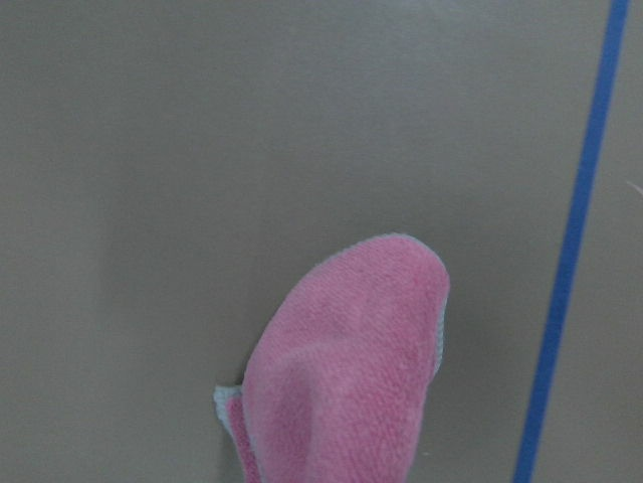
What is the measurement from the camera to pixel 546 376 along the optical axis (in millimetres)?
240

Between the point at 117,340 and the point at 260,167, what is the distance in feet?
0.35

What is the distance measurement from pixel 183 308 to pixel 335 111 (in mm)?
121

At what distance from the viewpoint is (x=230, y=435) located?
223mm

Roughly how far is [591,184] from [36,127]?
275 mm

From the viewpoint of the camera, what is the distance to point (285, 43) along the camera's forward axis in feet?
0.74

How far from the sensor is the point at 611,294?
0.24 meters

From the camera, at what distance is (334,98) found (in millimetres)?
228

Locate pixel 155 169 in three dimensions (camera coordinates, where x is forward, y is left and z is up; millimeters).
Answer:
(222, 80, 34)

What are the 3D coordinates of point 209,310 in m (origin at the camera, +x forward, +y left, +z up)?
(0.225, 0.055, -0.034)

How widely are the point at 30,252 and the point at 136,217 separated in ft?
0.17

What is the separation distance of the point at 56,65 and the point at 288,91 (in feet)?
0.36

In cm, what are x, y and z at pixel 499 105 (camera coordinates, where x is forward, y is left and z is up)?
(23.5, -9.0, 6.8)

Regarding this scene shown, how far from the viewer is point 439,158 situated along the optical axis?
0.23 meters

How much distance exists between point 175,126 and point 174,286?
7.7 centimetres

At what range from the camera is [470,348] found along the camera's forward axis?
0.24 m

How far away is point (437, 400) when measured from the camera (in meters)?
0.24

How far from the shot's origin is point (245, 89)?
0.23m
